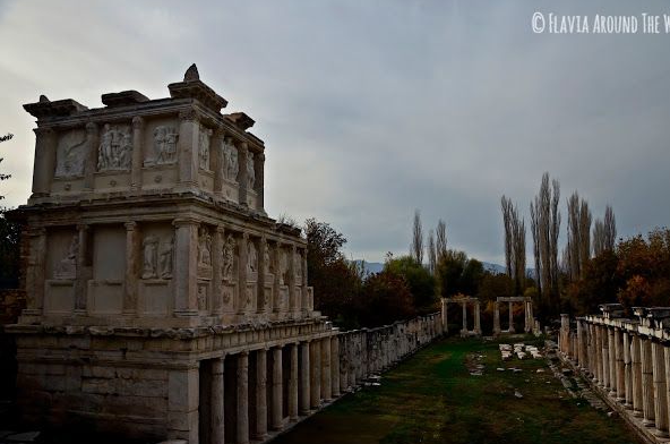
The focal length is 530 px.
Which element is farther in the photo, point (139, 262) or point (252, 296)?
point (252, 296)

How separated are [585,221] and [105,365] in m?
48.5

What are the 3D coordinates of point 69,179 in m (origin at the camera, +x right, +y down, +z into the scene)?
(-6.34, -1.01, 12.89)

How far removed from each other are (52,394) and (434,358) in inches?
988

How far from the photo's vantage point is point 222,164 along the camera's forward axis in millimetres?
13257

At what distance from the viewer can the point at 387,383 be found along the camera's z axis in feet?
77.3

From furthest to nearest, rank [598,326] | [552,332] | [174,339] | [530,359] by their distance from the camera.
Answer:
1. [552,332]
2. [530,359]
3. [598,326]
4. [174,339]

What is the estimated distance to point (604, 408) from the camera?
17.9 meters

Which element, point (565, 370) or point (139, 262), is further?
point (565, 370)

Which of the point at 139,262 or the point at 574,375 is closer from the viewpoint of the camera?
the point at 139,262

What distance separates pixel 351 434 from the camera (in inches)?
585

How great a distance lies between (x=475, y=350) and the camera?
36.6 metres

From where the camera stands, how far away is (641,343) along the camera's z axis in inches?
614

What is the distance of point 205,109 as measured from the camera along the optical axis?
40.8 ft

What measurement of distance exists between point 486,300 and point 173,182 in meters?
45.5

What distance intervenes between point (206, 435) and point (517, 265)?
155 ft

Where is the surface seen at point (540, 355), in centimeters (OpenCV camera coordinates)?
(1261, 817, 3256)

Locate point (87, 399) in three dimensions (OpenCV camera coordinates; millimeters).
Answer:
(-5343, 3829, 11587)

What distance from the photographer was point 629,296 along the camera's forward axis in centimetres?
3149

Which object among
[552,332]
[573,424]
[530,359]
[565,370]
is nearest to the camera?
[573,424]

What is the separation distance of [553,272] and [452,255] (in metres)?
13.3

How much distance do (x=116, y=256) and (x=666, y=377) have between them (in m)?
13.7

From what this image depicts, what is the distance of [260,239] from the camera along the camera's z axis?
14988mm
